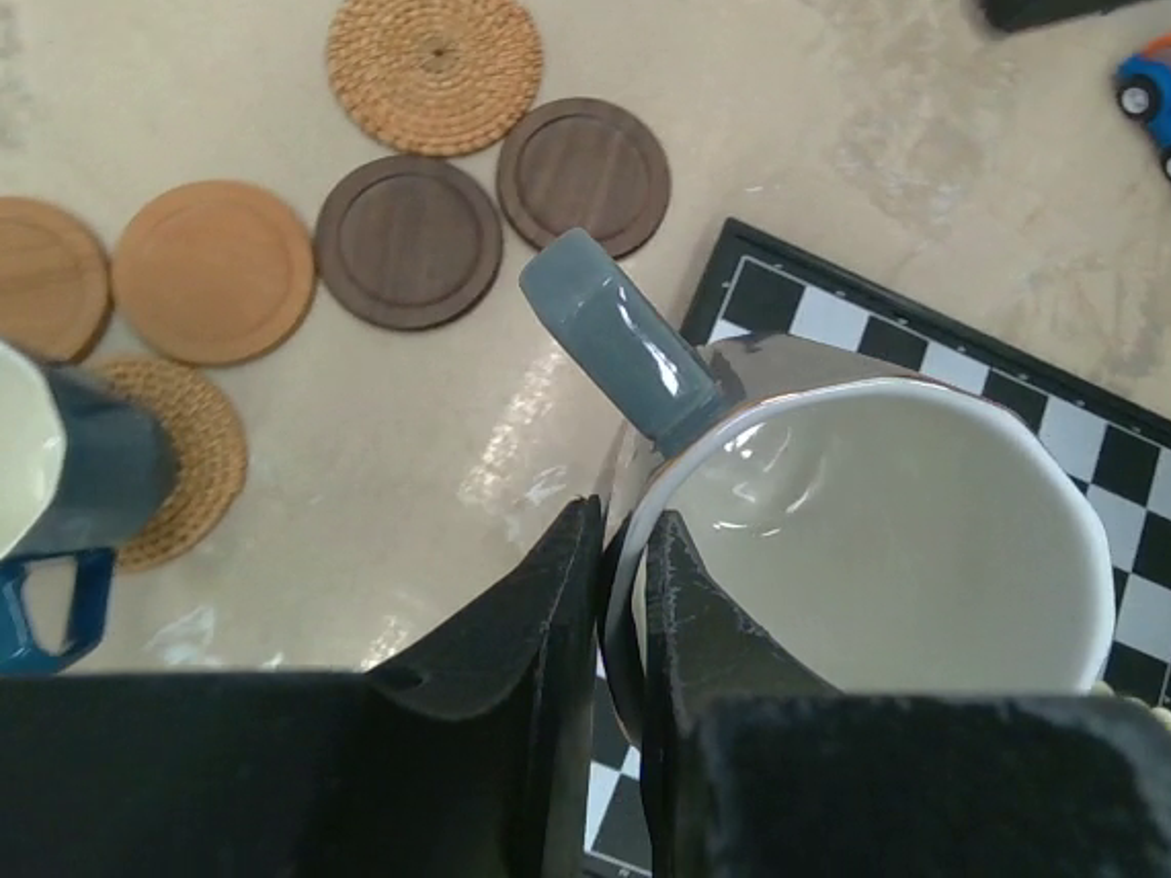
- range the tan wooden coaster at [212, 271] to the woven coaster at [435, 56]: 155 millimeters
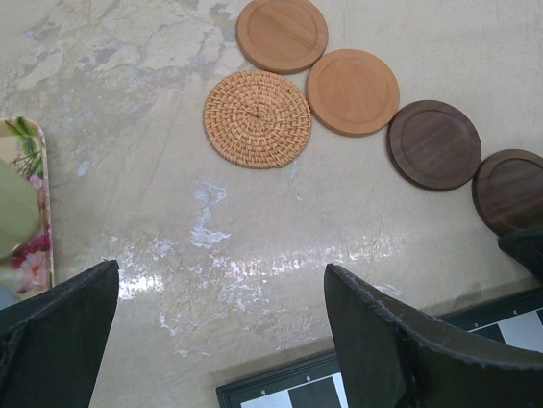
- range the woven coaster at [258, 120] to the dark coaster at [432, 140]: 165 millimeters
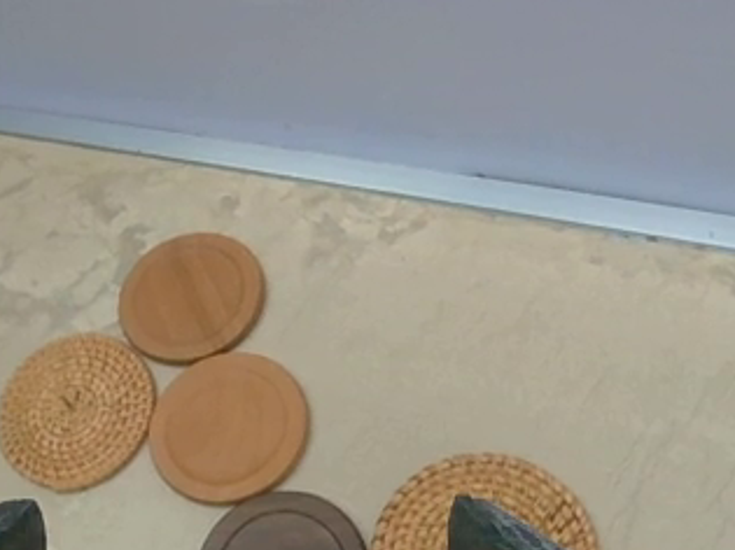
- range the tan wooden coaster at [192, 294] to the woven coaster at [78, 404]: 94 millimeters
